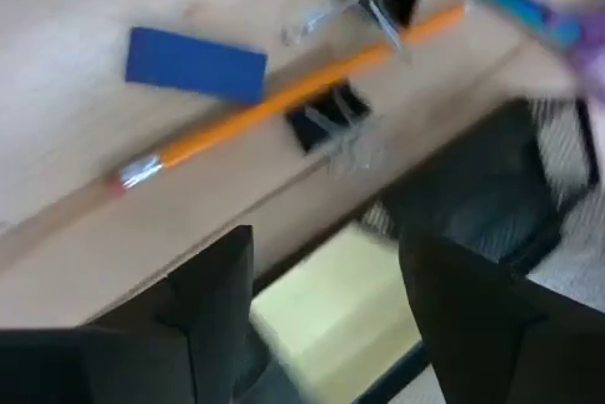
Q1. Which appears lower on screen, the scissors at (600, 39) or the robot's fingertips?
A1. The robot's fingertips

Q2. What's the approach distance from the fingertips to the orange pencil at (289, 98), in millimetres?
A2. About 72 millimetres

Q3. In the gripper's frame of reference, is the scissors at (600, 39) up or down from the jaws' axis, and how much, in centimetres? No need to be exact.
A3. Up: 5 centimetres

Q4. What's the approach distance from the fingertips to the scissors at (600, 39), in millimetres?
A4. About 164 millimetres

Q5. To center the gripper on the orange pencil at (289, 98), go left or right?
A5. Left

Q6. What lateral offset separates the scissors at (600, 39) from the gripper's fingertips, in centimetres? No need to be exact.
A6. Right: 17 centimetres

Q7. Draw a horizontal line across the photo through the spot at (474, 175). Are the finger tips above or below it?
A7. Below

